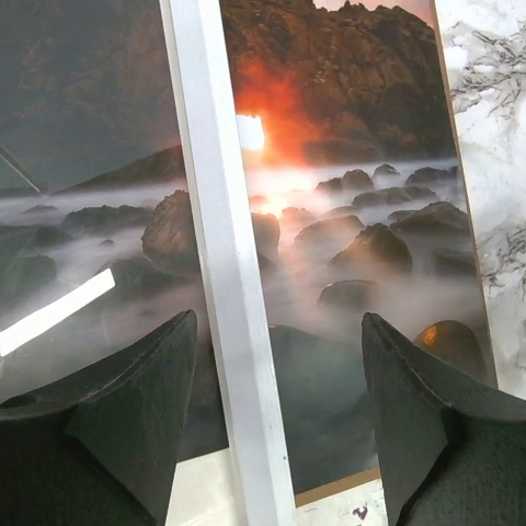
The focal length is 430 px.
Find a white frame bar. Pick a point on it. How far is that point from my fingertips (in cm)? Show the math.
Where the fingertips would meet: at (278, 322), depth ≈ 14.9 cm
White frame bar: at (193, 27), depth ≈ 24.4 cm
Forward = object depth − fingertip depth = 24.4 − 14.9 = 9.5 cm
Right of the fingertips ≈ -5.3 cm
Down from the fingertips ≈ -15.6 cm
Distance = √(forward² + right² + down²) = √(9.5² + (-5.3)² + (-15.6)²) = 19.0 cm
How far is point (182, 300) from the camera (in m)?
0.236
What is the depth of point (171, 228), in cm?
23.6
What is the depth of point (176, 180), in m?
0.238
